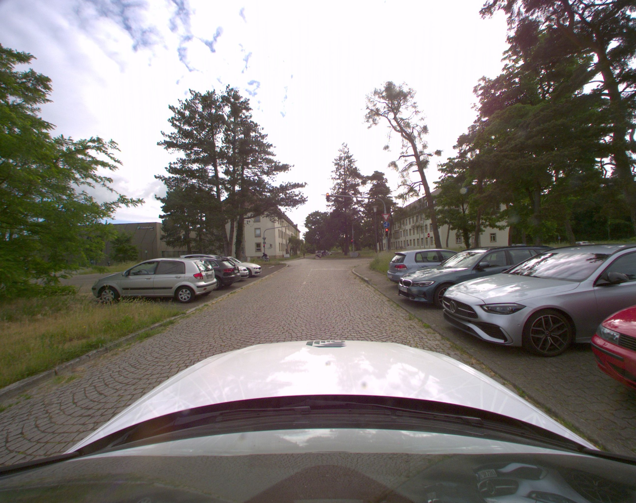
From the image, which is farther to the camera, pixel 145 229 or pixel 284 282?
pixel 145 229

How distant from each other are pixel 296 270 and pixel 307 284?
30.3 ft

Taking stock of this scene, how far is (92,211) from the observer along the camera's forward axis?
7.02 m

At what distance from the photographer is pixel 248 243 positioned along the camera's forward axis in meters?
56.9

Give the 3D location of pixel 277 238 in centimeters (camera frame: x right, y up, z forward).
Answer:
(-1122, 281, 5900)

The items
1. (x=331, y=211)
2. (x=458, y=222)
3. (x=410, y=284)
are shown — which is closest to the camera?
(x=410, y=284)

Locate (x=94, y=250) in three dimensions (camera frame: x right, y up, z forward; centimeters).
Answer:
(-819, 0, 855)

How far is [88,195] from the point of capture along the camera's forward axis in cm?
1061

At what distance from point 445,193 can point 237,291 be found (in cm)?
3204

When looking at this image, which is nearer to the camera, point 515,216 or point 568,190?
point 568,190

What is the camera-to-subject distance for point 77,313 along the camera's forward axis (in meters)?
5.76

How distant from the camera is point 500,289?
3.75 meters

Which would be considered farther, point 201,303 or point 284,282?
point 284,282

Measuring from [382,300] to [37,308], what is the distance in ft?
31.5

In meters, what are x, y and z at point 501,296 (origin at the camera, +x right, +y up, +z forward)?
(2.69, -0.68, 3.58)

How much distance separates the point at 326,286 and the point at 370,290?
2.06m

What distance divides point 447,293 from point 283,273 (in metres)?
15.4

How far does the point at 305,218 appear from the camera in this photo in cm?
6889

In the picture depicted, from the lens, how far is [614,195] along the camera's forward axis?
9.42 metres

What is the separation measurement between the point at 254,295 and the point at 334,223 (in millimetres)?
41988

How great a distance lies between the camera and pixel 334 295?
26.5 ft

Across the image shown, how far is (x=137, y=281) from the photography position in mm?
7865

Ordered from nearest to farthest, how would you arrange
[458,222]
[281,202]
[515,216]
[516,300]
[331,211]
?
[516,300] < [515,216] < [281,202] < [458,222] < [331,211]
